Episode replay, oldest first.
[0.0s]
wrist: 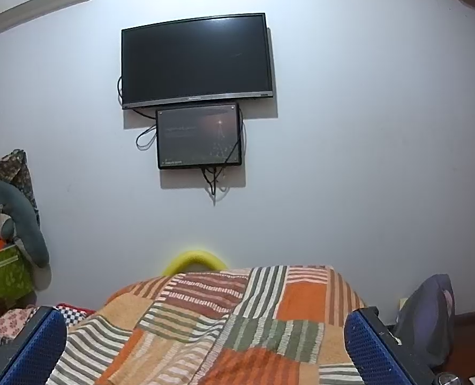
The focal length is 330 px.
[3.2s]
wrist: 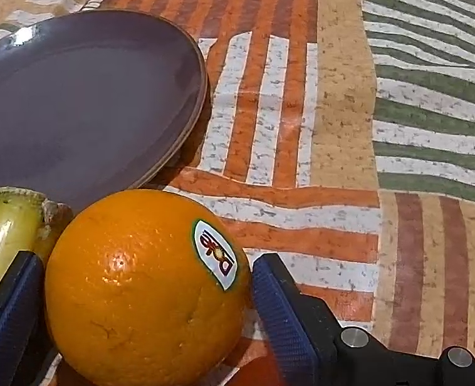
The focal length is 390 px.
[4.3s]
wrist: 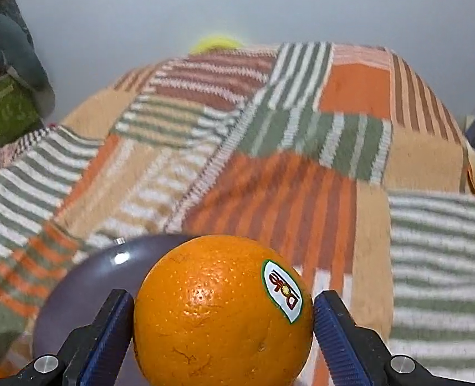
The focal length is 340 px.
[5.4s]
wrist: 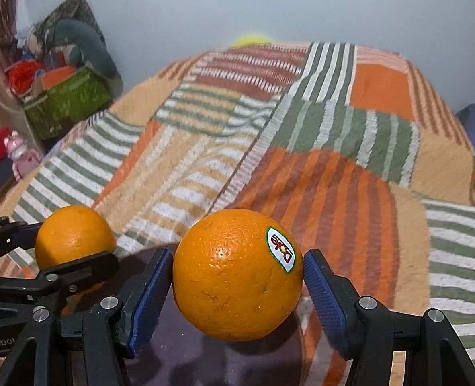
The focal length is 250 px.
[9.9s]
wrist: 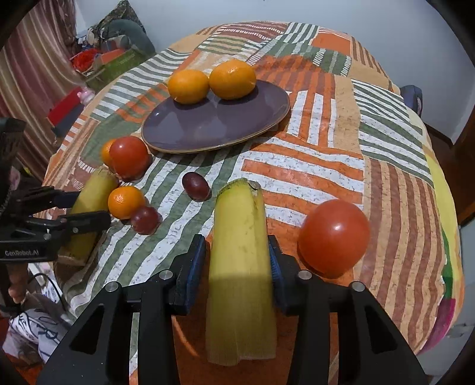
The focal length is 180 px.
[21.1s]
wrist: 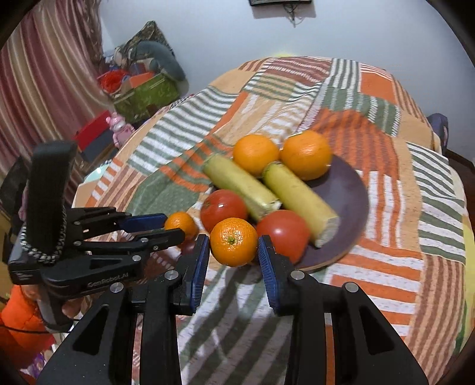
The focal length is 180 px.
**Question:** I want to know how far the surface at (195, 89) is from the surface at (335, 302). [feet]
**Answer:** 6

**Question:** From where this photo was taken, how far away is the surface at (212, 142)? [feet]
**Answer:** 1

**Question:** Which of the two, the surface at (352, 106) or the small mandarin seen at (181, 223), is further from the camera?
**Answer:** surface at (352, 106)

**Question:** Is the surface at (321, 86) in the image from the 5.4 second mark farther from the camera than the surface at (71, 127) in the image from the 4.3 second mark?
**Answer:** no

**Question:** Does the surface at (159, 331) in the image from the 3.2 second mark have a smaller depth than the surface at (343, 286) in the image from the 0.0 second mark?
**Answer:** yes

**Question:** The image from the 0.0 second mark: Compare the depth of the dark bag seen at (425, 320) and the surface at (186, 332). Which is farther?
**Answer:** dark bag seen at (425, 320)

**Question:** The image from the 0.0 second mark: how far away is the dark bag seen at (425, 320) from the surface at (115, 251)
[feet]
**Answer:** 5

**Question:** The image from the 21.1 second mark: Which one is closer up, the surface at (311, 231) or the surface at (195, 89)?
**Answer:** surface at (311, 231)

